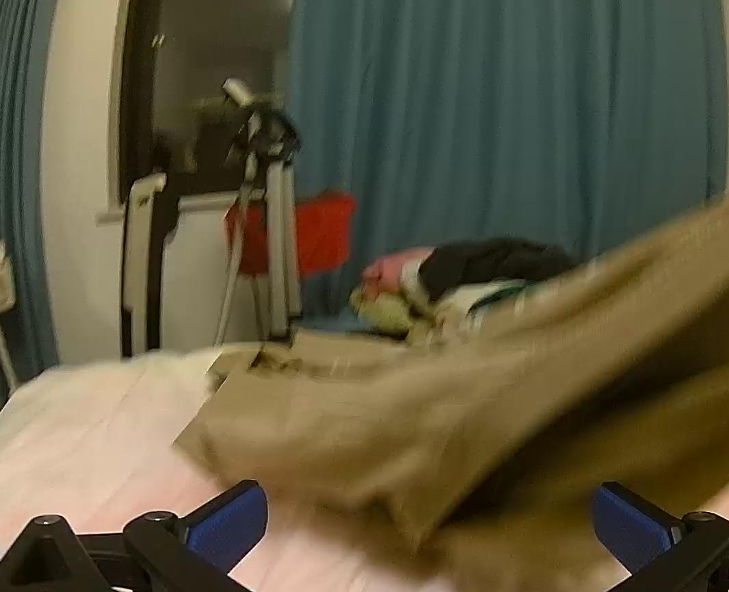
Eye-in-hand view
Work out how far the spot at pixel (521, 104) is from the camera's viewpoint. 162 centimeters.
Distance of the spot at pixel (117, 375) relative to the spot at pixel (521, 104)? 154 centimeters.
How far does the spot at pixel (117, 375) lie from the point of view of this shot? 58 centimeters.
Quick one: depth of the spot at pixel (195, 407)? 51 centimeters.
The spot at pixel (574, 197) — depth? 169 centimeters.
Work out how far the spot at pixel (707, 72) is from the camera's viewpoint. 159 centimeters.
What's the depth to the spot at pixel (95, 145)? 160 centimeters.
